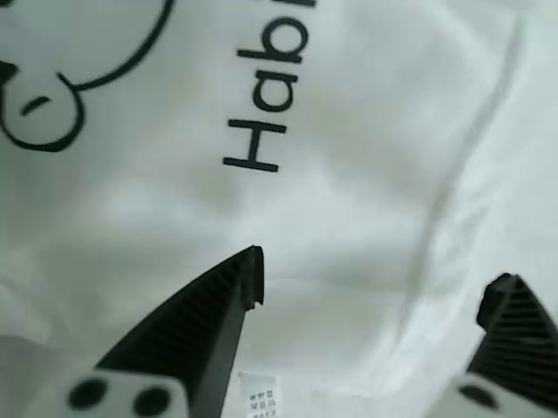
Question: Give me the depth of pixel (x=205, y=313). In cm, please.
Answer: 10.1 cm

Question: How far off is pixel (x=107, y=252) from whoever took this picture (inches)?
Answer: 7.1 in

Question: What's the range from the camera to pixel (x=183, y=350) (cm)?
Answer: 8.9 cm

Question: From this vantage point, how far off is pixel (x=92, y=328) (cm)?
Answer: 19.4 cm

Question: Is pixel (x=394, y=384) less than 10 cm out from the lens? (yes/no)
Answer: no

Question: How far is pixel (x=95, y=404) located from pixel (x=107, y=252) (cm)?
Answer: 12.2 cm

